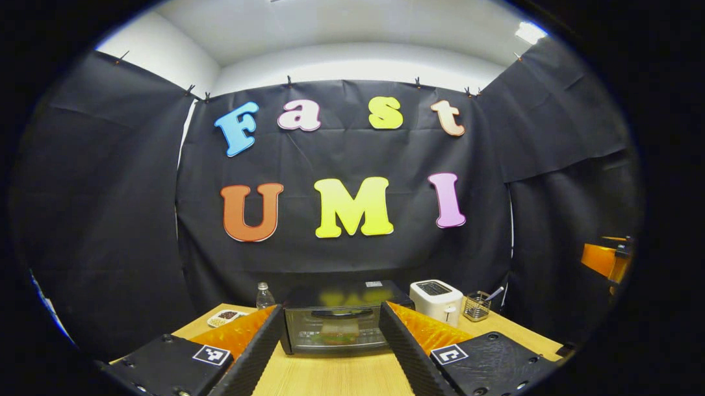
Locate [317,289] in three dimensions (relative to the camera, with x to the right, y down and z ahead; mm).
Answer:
(-99, 302, 542)

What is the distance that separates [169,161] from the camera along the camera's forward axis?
27.85 inches

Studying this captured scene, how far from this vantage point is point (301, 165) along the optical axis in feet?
3.11

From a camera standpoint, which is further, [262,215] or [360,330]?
[262,215]

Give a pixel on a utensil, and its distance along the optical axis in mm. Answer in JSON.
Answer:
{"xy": [478, 305], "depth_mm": 507}

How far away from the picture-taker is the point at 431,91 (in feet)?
3.52

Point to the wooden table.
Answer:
(324,387)

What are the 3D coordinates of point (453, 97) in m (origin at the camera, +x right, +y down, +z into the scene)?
(0.649, -0.742, 1.064)

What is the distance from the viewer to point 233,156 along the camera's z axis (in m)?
0.92

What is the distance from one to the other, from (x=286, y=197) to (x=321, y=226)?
0.721 ft

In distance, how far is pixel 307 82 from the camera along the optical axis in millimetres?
1052

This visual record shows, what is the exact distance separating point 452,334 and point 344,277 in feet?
2.69

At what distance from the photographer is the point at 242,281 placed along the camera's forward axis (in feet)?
2.54

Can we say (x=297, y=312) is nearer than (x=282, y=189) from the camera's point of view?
Yes

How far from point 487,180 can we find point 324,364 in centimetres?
113.8

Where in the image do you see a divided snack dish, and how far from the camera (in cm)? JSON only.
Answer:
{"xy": [223, 316], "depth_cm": 52.7}

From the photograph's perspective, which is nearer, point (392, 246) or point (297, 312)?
point (297, 312)

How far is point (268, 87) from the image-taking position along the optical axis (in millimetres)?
1022

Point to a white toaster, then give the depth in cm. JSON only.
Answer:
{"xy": [436, 300], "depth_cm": 47.6}

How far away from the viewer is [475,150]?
99.2 cm

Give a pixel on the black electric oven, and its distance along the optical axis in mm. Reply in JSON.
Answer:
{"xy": [337, 319], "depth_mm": 400}

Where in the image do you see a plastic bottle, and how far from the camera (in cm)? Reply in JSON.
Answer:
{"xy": [264, 297], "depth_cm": 51.0}

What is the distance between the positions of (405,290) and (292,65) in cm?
165.8
